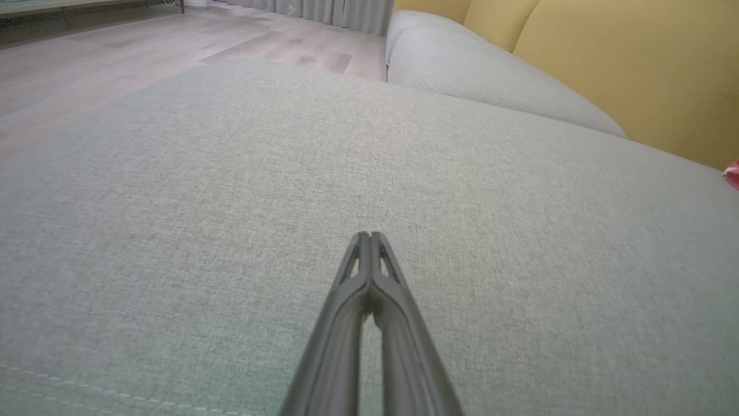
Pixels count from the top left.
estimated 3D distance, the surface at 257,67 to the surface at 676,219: 19 inches
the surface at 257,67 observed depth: 15 inches
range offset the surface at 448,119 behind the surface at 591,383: 7 inches
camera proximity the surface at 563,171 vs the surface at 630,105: the surface at 563,171
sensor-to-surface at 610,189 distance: 10 inches
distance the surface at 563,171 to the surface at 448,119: 5 inches
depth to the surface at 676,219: 9 inches
